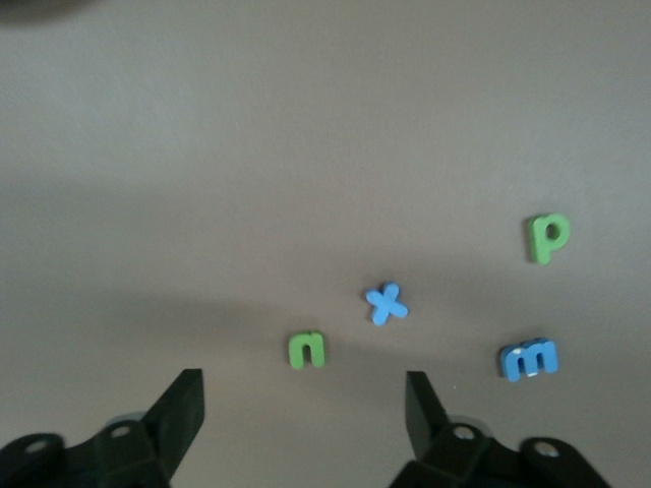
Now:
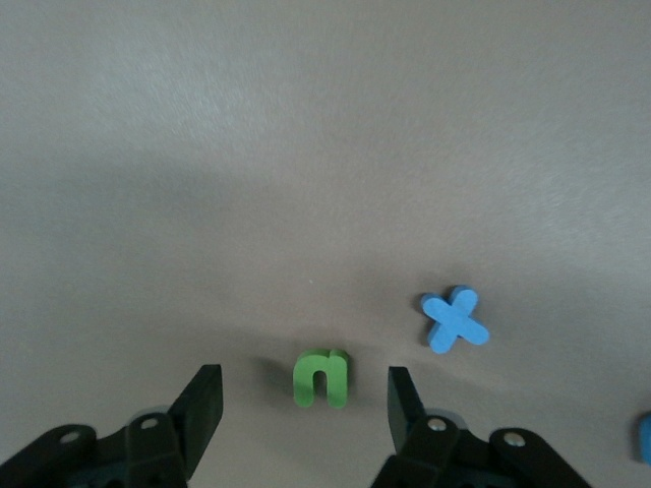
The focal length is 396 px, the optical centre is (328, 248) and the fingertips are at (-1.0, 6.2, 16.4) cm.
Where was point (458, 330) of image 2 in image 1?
[389, 310]
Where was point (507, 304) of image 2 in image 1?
[417, 290]
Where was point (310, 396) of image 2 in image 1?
[301, 361]
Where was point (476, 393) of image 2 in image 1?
[404, 348]
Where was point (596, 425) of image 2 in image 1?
[477, 358]
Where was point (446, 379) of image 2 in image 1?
[385, 341]
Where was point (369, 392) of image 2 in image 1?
[338, 354]
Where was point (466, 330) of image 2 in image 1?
[394, 309]
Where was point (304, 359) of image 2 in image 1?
[295, 337]
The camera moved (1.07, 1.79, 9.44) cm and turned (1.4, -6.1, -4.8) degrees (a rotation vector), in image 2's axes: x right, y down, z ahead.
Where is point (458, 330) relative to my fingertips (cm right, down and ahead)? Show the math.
Match in image 1: (389, 310)
Lens distortion: small
Corrected for the turn = (389, 310) rotated by (-1.4, 6.1, 4.8) degrees = (427, 328)
Parallax in x = 427 - 458 = -31 px
Pixels from centre = 427 - 328 = 99 px
Depth = (focal length · move right - pixels from centre · move ahead) / parallax = (396 · 1.07 - 99 · 9.44) / (-31) = (423.72 - 934.56) / (-31) = -510.84 / (-31) = 16.5 cm
Right of the camera = (x - centre x) · depth / focal length = (458 - 328) · 16.5 / 396 = 5.4 cm
Down from the camera = (y - centre y) · depth / focal length = (330 - 248) · 16.5 / 396 = 3.4 cm
Offset = (right, down, depth) - fingertips = (5.4, 3.4, 16.5) - (-1.0, 6.2, 16.4) = (6.4, -2.8, 0.1) cm
Would the fingertips close on that exact spot? no
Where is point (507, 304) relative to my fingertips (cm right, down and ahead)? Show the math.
Match in image 1: (417, 290)
Lens distortion: small
Corrected for the turn = (417, 290) rotated by (-1.4, 6.1, 4.8) degrees = (458, 311)
Parallax in x = 458 - 507 = -49 px
Pixels from centre = 458 - 328 = 130 px
Depth = (focal length · move right - pixels from centre · move ahead) / parallax = (396 · 1.07 - 130 · 9.44) / (-49) = (423.72 - 1227.2) / (-49) = -803.48 / (-49) = 16.4 cm
Right of the camera = (x - centre x) · depth / focal length = (507 - 328) · 16.4 / 396 = 7.4 cm
Down from the camera = (y - centre y) · depth / focal length = (304 - 248) · 16.4 / 396 = 2.3 cm
Offset = (right, down, depth) - fingertips = (7.4, 2.3, 16.4) - (-1.0, 6.2, 16.4) = (8.4, -3.9, 0.0) cm
Would the fingertips close on that exact spot? no
